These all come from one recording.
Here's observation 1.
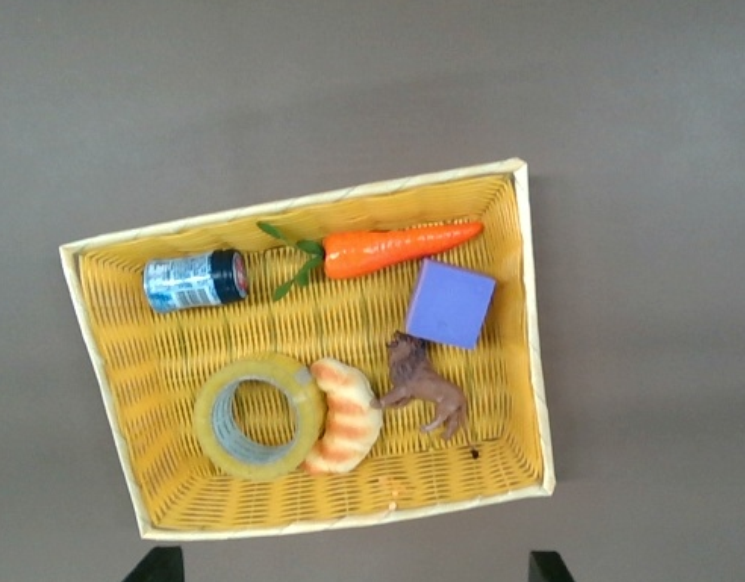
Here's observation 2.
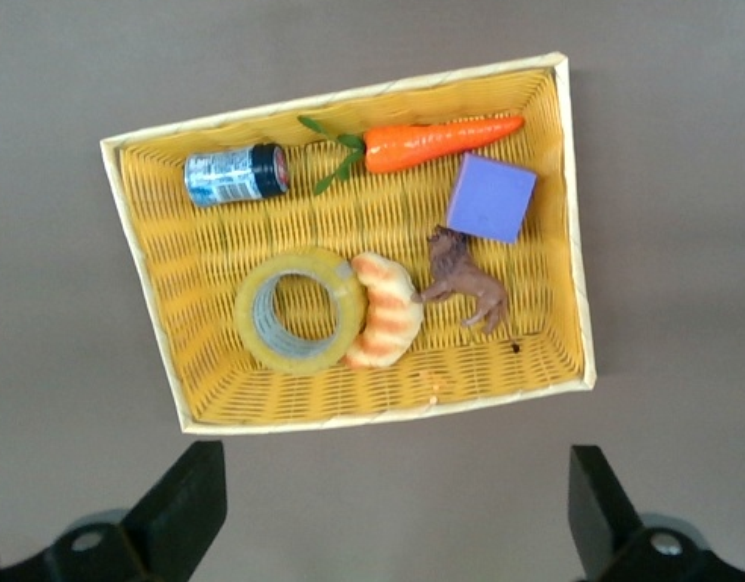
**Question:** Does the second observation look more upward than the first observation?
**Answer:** No

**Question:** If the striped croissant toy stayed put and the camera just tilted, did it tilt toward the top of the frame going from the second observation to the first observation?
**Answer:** Yes

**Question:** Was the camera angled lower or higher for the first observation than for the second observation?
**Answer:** Higher

